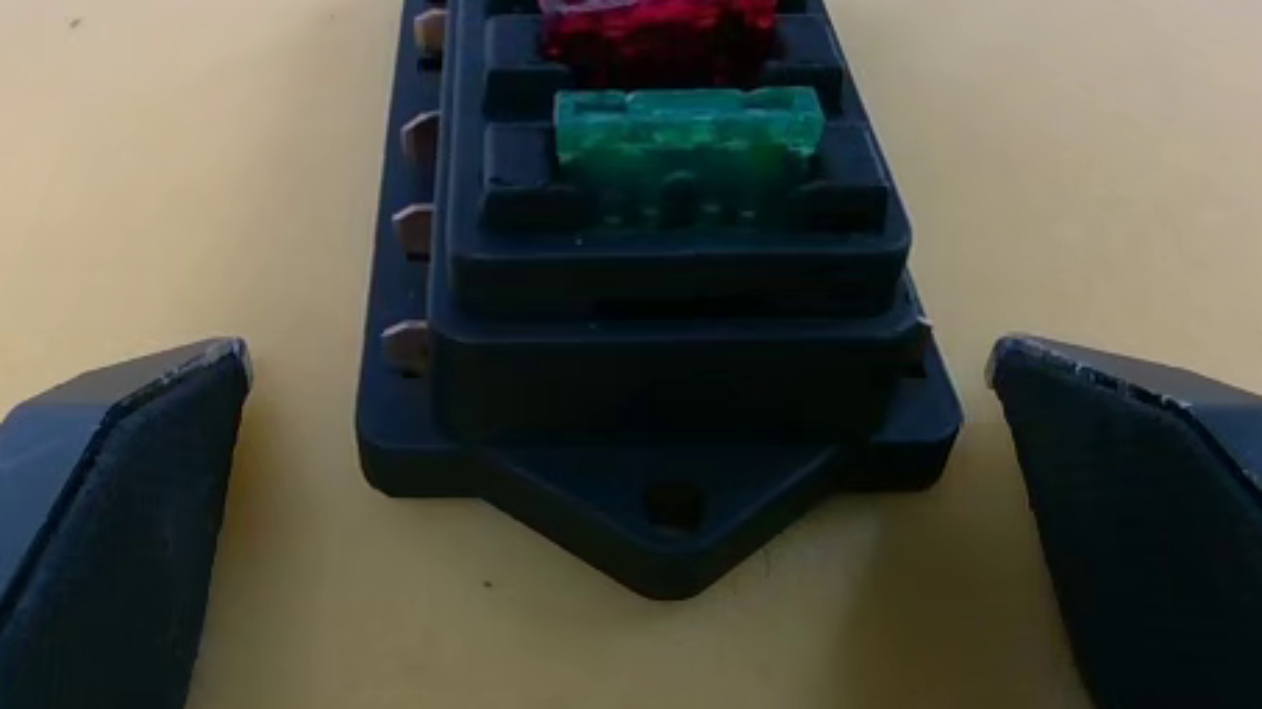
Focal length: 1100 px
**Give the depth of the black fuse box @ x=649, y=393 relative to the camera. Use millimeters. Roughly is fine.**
~89 millimeters

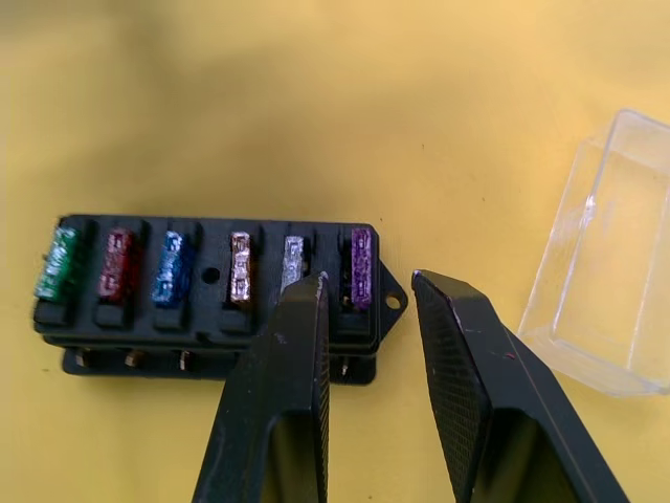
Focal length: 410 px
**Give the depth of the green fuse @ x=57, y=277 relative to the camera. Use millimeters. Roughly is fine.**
~104 millimeters

